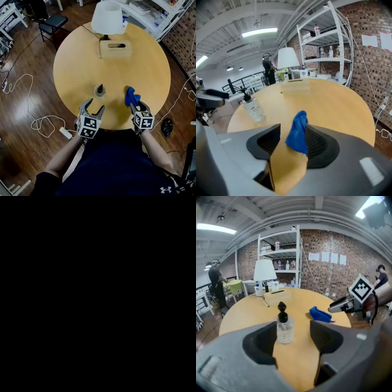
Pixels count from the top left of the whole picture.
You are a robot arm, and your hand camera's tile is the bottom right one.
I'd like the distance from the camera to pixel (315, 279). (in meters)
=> Roughly 1.623 meters.
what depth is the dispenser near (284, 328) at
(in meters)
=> Roughly 0.148 meters.
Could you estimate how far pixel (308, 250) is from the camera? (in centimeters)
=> Roughly 137.7 centimeters.
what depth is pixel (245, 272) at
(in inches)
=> Roughly 81.2 inches.
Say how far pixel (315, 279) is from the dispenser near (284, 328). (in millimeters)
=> Roughly 1693 millimeters.
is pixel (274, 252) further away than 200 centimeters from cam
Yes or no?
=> No.
